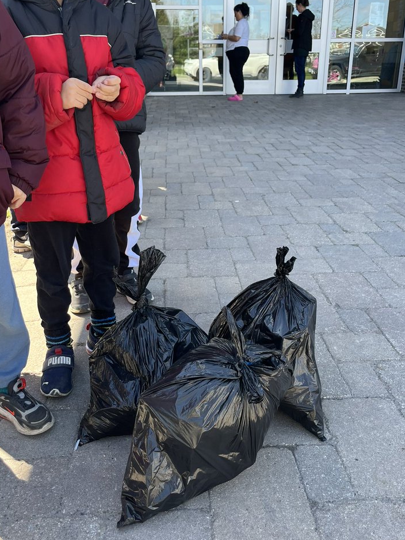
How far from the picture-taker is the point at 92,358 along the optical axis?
83.8 inches

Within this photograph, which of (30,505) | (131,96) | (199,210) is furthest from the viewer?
(199,210)

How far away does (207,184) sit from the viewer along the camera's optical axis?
5790mm

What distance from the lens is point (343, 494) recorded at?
179cm

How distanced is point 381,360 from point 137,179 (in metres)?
1.84

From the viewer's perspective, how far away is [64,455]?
1997mm

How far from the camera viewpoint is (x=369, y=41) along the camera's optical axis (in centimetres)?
1324

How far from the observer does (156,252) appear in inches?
82.5

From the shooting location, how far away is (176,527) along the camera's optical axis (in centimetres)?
168

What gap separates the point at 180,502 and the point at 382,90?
14191 mm

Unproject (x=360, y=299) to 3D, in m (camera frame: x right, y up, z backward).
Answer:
(1.02, -0.19, -3.20)

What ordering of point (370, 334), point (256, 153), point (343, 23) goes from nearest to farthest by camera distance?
point (370, 334) < point (256, 153) < point (343, 23)

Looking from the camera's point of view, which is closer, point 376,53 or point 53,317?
point 53,317

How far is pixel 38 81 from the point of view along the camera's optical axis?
6.32 feet

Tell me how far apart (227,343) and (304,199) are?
363 cm

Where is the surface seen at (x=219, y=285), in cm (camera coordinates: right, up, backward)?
(12, -11, -340)

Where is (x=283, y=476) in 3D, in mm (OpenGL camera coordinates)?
(310, -787, -1880)

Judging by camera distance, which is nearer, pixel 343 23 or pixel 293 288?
pixel 293 288

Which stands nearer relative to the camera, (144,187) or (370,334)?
(370,334)

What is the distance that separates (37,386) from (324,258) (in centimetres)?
232

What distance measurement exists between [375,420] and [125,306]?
5.53 ft

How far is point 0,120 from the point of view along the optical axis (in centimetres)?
175

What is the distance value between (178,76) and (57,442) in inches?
509
